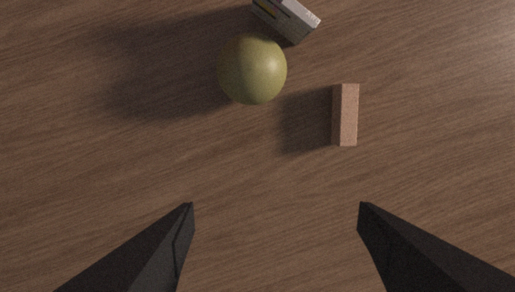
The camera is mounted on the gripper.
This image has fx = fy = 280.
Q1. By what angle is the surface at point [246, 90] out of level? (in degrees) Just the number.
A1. 38

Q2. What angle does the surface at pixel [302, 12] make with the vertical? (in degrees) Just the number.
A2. 90

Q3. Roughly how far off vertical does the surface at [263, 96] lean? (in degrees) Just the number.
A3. 36

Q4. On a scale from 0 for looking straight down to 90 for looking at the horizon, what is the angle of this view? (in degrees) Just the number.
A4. 10

